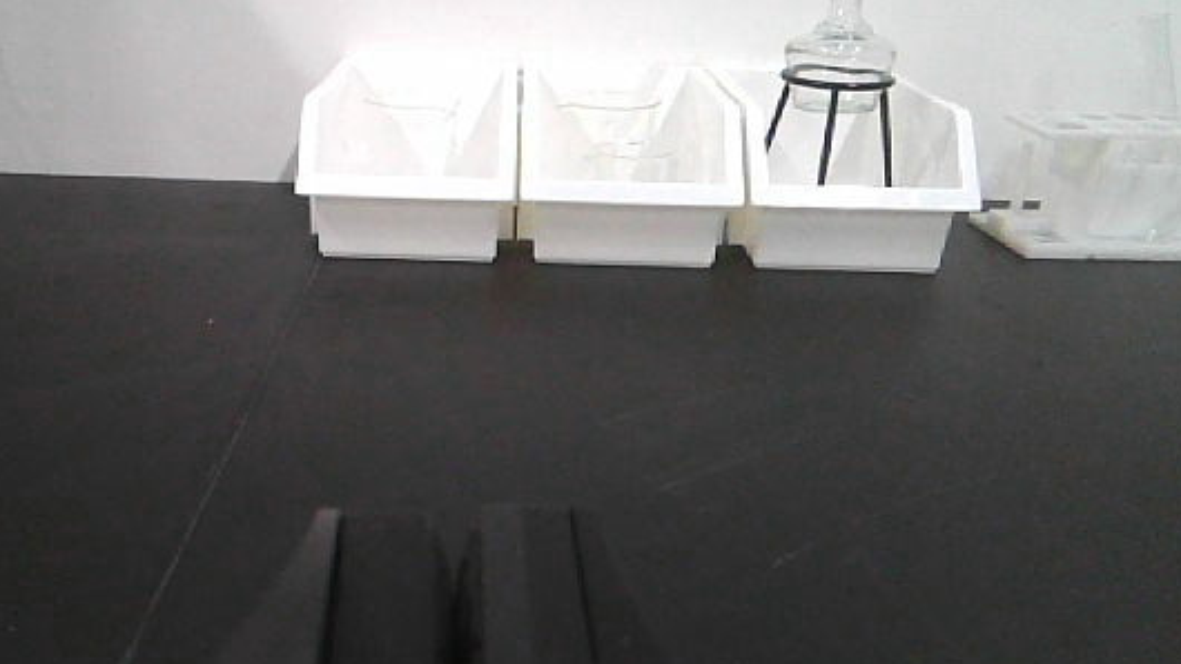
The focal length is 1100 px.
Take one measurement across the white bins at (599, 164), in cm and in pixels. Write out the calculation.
Actual size ≈ 15.0 cm
Opposite edges: (522, 164), (743, 164)
Apparent size = 743 - 522 = 221 px
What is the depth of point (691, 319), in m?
0.690
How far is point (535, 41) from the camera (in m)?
0.927
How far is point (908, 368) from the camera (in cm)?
63.1
